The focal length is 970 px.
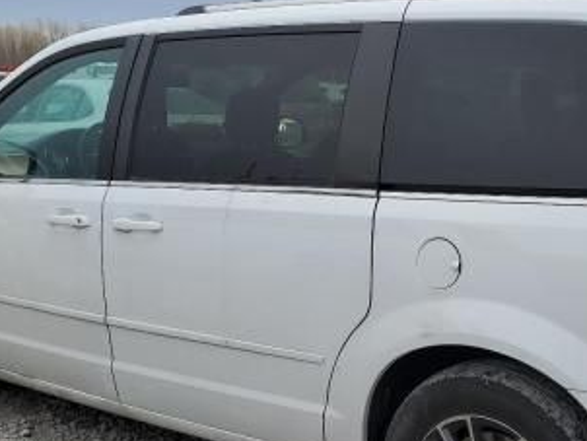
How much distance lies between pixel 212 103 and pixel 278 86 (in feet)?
1.01

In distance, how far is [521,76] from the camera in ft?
9.11

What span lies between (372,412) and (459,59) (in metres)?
1.13

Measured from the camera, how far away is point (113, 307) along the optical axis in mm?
3759

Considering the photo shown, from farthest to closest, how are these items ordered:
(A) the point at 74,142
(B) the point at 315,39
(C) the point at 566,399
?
(A) the point at 74,142 > (B) the point at 315,39 > (C) the point at 566,399

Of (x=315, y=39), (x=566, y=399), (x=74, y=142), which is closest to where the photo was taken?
(x=566, y=399)

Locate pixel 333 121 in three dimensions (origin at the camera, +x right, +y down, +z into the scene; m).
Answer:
(0.13, -0.32, 3.16)

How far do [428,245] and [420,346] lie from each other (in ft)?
0.99

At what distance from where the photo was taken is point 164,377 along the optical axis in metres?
3.64

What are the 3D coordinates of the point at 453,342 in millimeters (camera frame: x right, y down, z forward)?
(461, 352, 2761)

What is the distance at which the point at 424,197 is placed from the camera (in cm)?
287

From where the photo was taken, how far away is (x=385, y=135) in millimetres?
3017

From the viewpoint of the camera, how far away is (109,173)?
3.82m

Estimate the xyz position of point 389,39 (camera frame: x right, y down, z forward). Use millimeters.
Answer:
(306, -569, 3095)

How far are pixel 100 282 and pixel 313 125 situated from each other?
113 centimetres

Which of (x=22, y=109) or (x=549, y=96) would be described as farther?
(x=22, y=109)

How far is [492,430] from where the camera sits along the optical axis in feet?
9.12

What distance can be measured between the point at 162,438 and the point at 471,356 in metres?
1.96

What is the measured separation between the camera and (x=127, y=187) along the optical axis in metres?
3.72

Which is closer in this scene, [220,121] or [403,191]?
[403,191]

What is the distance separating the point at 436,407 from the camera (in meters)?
2.84

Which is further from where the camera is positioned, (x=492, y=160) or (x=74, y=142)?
(x=74, y=142)

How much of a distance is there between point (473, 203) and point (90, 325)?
178 cm
